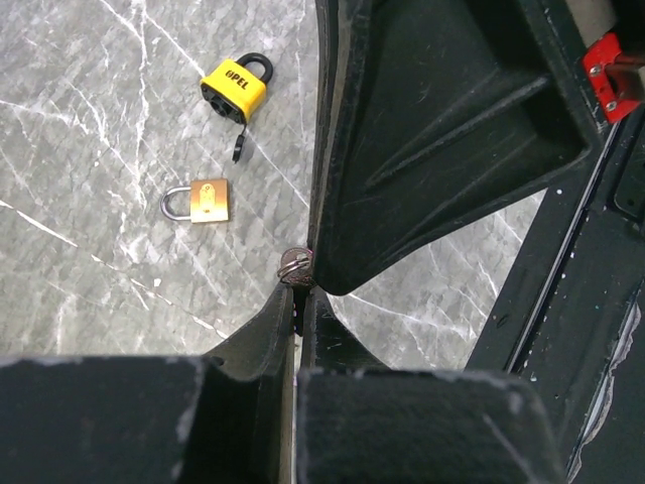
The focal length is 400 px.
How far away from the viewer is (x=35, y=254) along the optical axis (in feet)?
1.079

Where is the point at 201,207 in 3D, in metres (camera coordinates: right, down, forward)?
(-0.100, -0.031, 0.330)

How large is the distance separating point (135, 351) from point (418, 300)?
235mm

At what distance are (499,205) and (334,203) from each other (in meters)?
0.043

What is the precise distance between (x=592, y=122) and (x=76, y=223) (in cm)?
36.7

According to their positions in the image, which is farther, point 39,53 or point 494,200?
point 39,53

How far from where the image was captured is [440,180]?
0.103 metres

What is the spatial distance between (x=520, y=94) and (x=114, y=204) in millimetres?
337

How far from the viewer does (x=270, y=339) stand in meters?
0.091

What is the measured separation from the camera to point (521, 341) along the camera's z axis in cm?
32.7

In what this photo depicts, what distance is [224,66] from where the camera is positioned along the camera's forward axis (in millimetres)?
339

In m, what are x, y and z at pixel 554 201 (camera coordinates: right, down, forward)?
(0.211, -0.039, 0.353)

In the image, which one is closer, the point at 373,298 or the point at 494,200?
the point at 494,200

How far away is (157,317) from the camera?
0.321m

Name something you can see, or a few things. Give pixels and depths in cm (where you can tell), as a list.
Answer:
- brass lock (199, 200): 33.0 cm
- key (294, 266)
- grey desk (102, 283): 32.6 cm
- yellow lock (234, 85): 33.5 cm

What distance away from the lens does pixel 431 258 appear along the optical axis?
33.8cm

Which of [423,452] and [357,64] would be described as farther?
[357,64]

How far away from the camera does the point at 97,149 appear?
34.9cm
